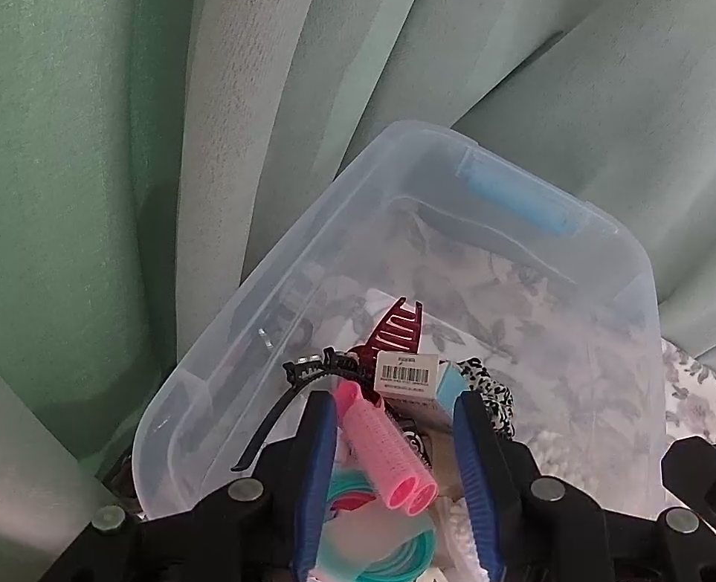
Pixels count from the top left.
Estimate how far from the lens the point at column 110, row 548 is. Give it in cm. approx. 6.4 centimetres
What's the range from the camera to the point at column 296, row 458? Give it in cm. approx. 9.3 centimetres
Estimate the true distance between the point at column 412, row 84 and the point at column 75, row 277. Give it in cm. approx. 26.3 centimetres
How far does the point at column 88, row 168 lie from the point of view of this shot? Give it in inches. approx. 8.2 inches
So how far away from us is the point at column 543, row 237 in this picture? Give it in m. approx. 0.308 metres
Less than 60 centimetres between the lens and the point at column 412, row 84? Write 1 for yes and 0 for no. 1
